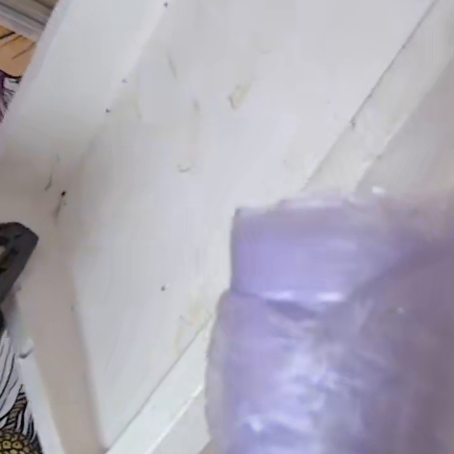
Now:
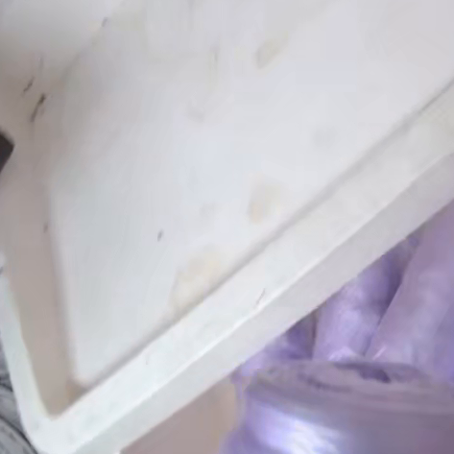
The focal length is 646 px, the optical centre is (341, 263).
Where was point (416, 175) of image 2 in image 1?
[369, 163]
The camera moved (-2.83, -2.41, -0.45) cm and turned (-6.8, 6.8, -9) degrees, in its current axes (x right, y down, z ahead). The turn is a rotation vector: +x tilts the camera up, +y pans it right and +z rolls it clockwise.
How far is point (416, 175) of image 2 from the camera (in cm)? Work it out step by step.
Same point in image 1: (369, 163)
Lens distortion: small, but non-square pixels can throw off triangulation
Depth: about 17.9 cm
